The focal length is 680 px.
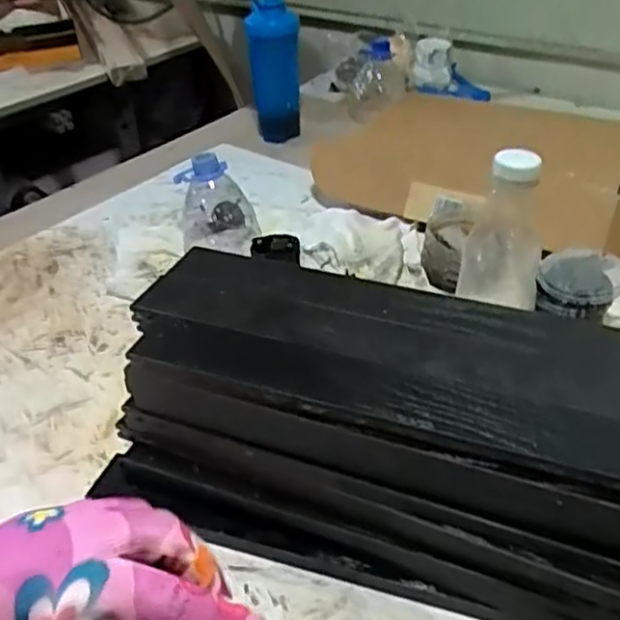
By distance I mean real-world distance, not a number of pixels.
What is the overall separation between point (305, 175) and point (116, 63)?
34.82 inches

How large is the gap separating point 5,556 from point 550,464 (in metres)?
0.296

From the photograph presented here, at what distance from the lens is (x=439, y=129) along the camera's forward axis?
1.030m

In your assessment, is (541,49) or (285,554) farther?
(541,49)

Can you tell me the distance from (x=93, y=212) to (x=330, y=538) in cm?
67.3

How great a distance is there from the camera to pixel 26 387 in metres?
0.717

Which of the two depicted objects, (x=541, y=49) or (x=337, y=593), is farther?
(x=541, y=49)

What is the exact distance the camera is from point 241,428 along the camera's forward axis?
1.598ft

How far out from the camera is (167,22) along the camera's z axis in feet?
6.094

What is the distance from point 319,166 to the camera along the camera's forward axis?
1.053 metres

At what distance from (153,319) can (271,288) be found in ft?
0.318

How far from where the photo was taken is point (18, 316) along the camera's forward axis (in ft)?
2.654

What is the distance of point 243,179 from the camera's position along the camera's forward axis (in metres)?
1.031

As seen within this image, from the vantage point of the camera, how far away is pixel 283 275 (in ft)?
1.929

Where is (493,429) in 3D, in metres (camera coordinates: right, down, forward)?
(0.114, 0.074, 0.423)

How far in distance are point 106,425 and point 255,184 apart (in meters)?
0.506

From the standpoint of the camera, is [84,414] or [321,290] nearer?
[321,290]

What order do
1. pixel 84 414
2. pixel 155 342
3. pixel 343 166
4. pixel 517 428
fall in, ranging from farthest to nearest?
pixel 343 166
pixel 84 414
pixel 155 342
pixel 517 428

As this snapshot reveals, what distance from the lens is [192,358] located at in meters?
0.471

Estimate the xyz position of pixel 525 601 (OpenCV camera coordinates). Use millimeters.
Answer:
(144, 194, 456)

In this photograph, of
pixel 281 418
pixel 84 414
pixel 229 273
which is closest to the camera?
pixel 281 418

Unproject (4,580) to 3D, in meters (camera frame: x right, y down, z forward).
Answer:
(-0.106, 0.094, 0.238)

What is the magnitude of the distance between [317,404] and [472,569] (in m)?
0.155
